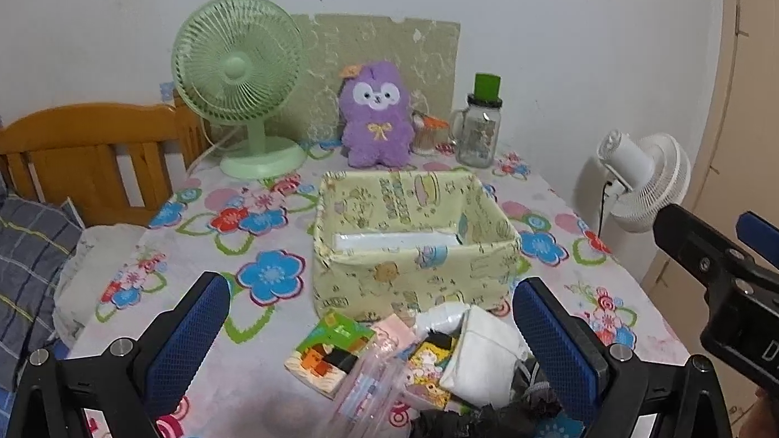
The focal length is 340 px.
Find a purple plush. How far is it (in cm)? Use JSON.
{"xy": [374, 103], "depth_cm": 64.4}
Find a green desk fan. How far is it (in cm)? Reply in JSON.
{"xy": [238, 53], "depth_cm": 45.7}
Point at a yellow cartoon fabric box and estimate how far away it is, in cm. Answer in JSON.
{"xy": [374, 208], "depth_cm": 43.3}
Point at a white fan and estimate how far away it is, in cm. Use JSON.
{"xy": [652, 168], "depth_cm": 65.8}
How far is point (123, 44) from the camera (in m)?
0.61
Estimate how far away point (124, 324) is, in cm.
28.1
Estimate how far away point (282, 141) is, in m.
0.71
